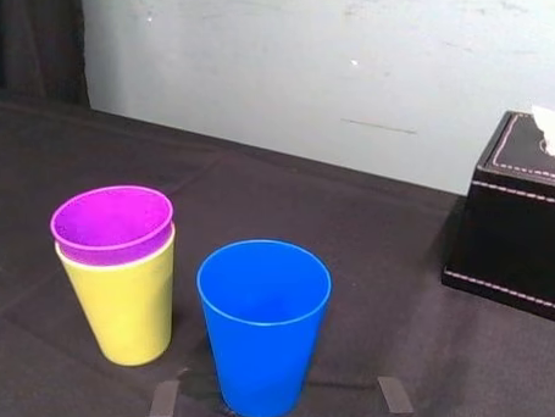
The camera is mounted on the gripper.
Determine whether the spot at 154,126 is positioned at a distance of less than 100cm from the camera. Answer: yes
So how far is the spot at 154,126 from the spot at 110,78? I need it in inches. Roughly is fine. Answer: 18in
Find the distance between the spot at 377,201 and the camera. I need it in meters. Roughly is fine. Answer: 0.46m
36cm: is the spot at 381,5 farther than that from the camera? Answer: yes
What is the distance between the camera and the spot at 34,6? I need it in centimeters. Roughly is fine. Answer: 83cm
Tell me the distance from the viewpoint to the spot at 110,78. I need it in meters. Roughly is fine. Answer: 1.00m
